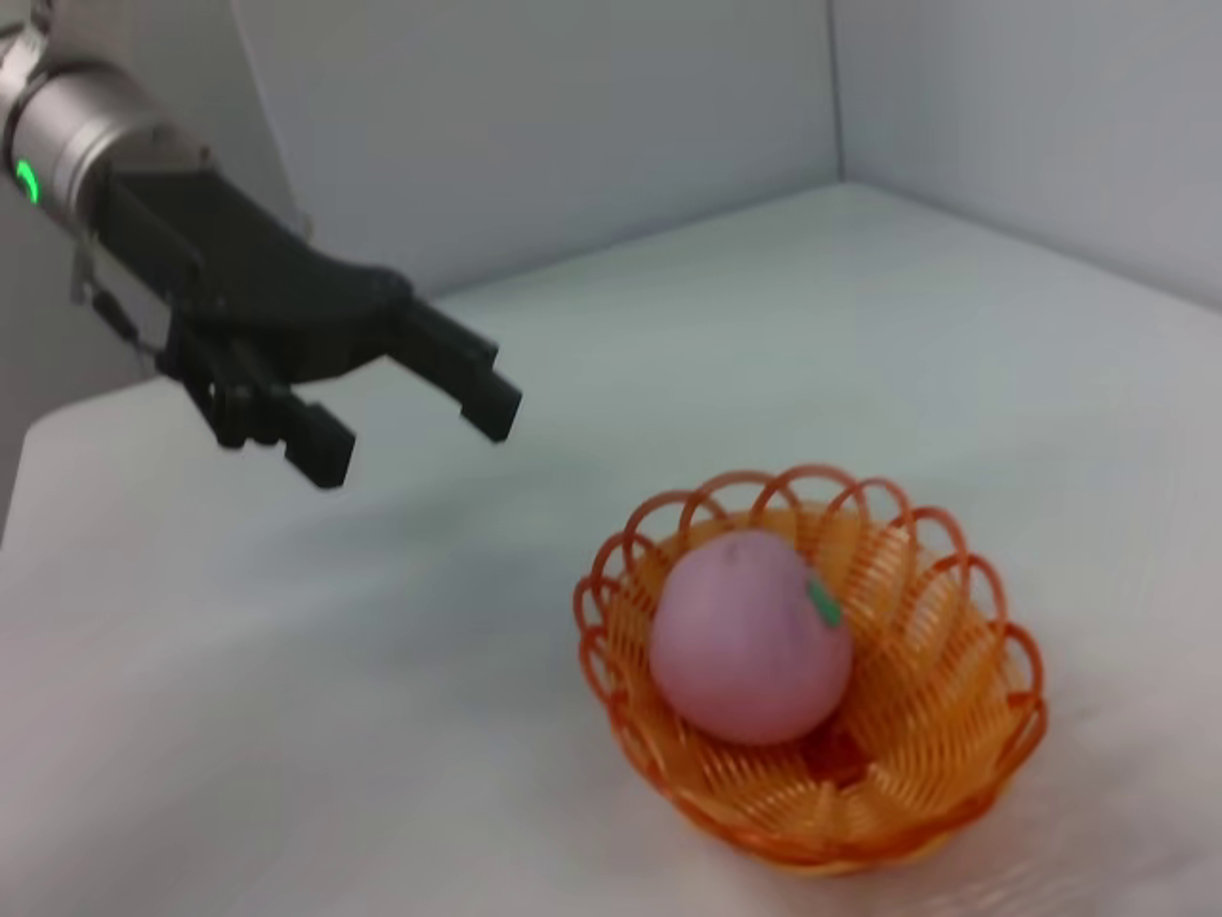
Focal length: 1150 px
Would you mind estimating how wide the peach seen at x=749, y=640 is? Use millimetres. Tell me briefly.
Answer: Roughly 60mm.
How much distance separates the camera from the basket seen at x=946, y=652? Use millimetres. Tell me briefly.
Answer: 357mm from the camera.
Estimate the real-world distance between the basket seen at x=946, y=652 and the peach seen at x=749, y=640. Use millimetres. Tell me briefly.
Answer: Close to 67mm.
